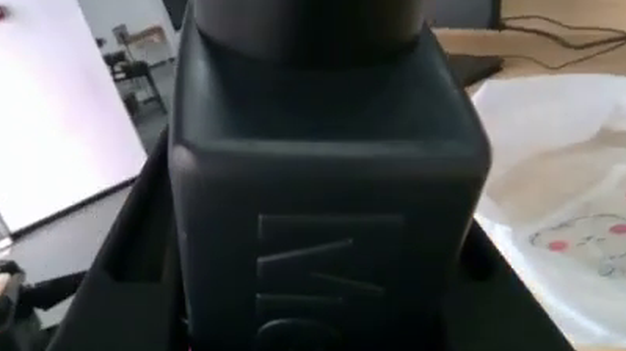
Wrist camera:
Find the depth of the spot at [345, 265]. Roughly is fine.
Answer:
67 mm
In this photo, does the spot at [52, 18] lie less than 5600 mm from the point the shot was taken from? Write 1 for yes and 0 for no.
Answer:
1
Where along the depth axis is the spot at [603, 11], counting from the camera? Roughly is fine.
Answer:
758 mm
